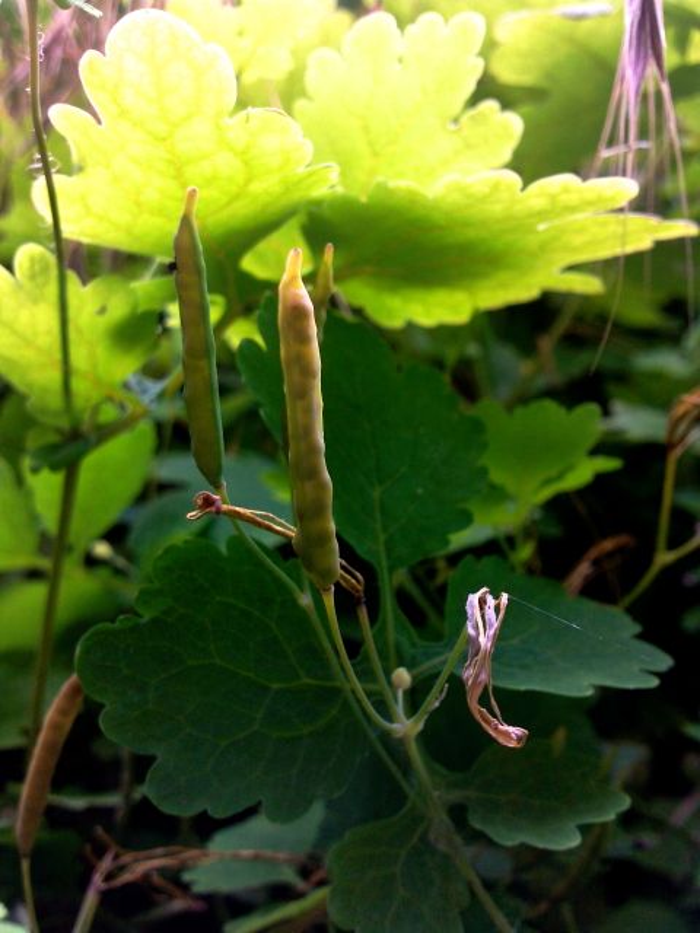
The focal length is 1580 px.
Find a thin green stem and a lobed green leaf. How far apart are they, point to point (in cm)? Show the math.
Thin green stem: at (330, 658), depth: about 20.5 cm
Lobed green leaf: at (477, 241), depth: about 23.5 cm
Gap in the image plane: about 6.2 cm
Depth gap = 23.5 - 20.5 = 3.0 cm
Distance = sqrt(gap in the image plane^2 + depth gap^2) = sqrt(6.2^2 + 3.0^2) = 6.9 cm
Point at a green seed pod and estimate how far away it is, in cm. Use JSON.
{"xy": [305, 430], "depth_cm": 17.2}
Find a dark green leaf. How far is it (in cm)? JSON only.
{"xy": [223, 688], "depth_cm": 21.1}
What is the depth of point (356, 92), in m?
0.236
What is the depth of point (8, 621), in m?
0.285
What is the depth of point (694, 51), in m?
0.294
